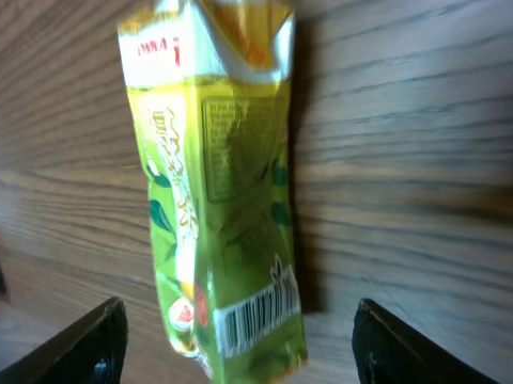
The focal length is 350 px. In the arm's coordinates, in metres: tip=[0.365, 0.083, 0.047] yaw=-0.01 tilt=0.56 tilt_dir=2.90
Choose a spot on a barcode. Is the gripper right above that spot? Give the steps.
Barcode: at (249, 319)
Going straight down, the gripper lands at: (301, 252)
Gap right in the picture ≈ -0.007 m
Gap up in the picture ≈ -0.015 m
Picture right, in the arm's axes = (cos(yaw), sin(yaw)) = (cos(-0.01), sin(-0.01)) = (1.000, -0.010)
Picture up, in the arm's axes = (-sin(yaw), cos(yaw)) = (0.010, 1.000)
Move = gap right × picture right + gap up × picture up = -0.007 × (1.000, -0.010) + (-0.015) × (0.010, 1.000) = (-0.007, -0.015) m
Target = tip + move = (0.365, 0.083) + (-0.007, -0.015) = (0.358, 0.068) m
Distance to move = √((-0.007)² + (-0.015)²) = 0.017 m
Lined up (within 0.02 m)? 0.017 < 0.02, so yes
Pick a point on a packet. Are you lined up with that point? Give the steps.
Packet: at (206, 48)
Going straight down, the gripper lands at: (301, 252)
Gap right in the picture ≈ -0.020 m
Gap up in the picture ≈ 0.071 m
Picture right, in the arm's axes = (cos(yaw), sin(yaw)) = (cos(-0.01), sin(-0.01)) = (1.000, -0.010)
Picture up, in the arm's axes = (-sin(yaw), cos(yaw)) = (0.010, 1.000)
Move = gap right × picture right + gap up × picture up = -0.020 × (1.000, -0.010) + 0.071 × (0.010, 1.000) = (-0.019, 0.071) m
Target = tip + move = (0.365, 0.083) + (-0.019, 0.071) = (0.346, 0.154) m
Distance to move = √((-0.019)² + 0.071²) = 0.073 m
Lined up (within 0.02 m)? 0.073 ≥ 0.02, so no
